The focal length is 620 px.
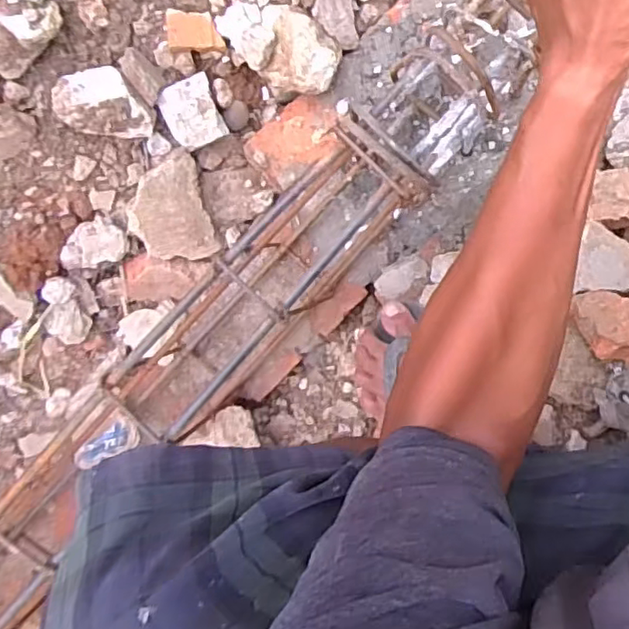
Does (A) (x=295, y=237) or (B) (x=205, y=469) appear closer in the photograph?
(B) (x=205, y=469)

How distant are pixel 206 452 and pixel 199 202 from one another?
1.310 ft

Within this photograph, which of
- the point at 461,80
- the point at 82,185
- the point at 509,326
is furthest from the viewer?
the point at 82,185

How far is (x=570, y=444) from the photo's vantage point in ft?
2.115

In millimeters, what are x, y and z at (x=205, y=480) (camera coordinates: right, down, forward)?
(-55, 85, 369)

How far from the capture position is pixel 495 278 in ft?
1.099

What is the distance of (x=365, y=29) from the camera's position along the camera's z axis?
27.09 inches

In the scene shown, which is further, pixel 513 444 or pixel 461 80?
pixel 461 80

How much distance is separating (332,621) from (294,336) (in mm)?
513

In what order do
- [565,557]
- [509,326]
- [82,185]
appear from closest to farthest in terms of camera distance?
1. [509,326]
2. [565,557]
3. [82,185]

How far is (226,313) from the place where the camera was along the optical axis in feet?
2.492

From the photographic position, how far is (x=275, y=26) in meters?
0.651

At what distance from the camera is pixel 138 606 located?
303 mm

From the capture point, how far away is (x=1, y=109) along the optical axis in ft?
2.197

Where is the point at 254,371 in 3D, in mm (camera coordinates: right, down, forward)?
(-63, 57, 749)

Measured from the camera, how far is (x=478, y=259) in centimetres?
34.5

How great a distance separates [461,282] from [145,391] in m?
0.500

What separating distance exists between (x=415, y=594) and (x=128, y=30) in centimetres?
63.1

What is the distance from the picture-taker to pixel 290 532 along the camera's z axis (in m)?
0.341

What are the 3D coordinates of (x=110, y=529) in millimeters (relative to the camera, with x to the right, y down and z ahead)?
(-94, 98, 335)

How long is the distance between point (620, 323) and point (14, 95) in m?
0.662

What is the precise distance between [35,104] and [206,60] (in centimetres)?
18.5
